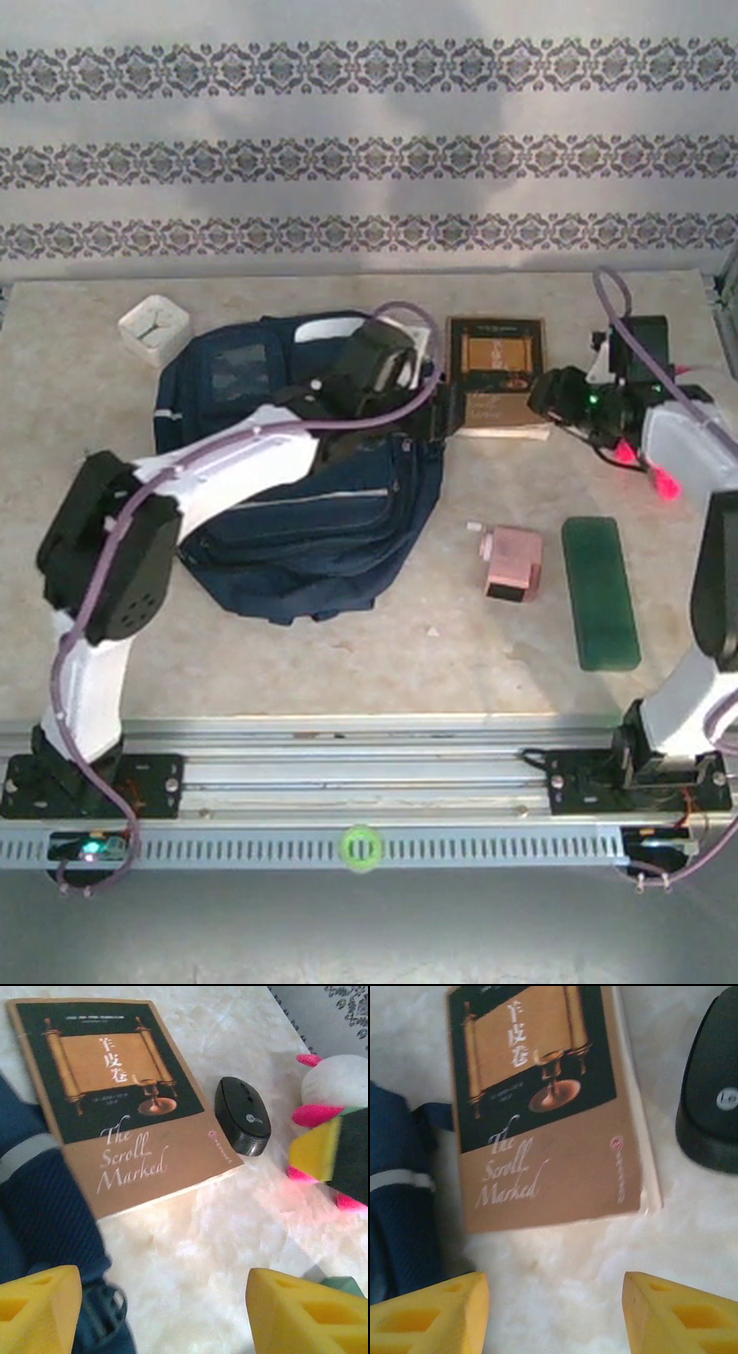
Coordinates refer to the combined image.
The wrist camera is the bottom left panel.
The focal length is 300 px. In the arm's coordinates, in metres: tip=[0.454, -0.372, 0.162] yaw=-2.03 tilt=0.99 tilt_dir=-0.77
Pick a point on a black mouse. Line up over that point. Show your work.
Black mouse: at (243, 1114)
Where the gripper would land: (95, 1298)
Offset right in the picture: about 0.136 m
Offset up in the picture: about 0.179 m
Picture right, in the arm's axes = (cos(yaw), sin(yaw)) = (cos(-2.03), sin(-2.03)) = (-0.443, -0.896)
Picture up, in the arm's axes = (-sin(yaw), cos(yaw)) = (0.896, -0.443)
Move = offset right * picture right + offset up * picture up = 0.136 * (-0.443, -0.896) + 0.179 * (0.896, -0.443) = (0.100, -0.201) m
New position = tip + move = (0.454, -0.372) + (0.100, -0.201) = (0.554, -0.573) m
Length of the move = sqrt(0.100^2 + (-0.201)^2) = 0.225 m
Lined up before moving (within 0.02 m)? 0.225 >= 0.02, so no
